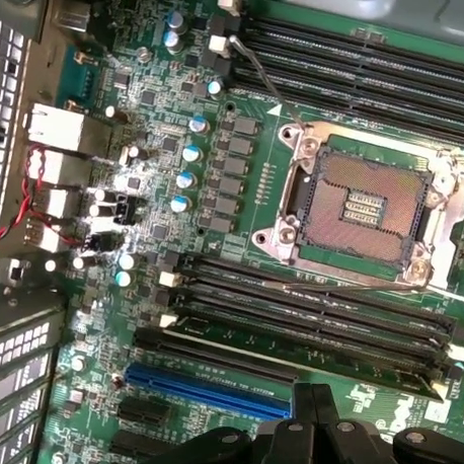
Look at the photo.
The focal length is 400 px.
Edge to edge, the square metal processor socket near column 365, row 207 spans 6 centimetres.
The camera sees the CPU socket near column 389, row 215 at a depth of 21 centimetres.
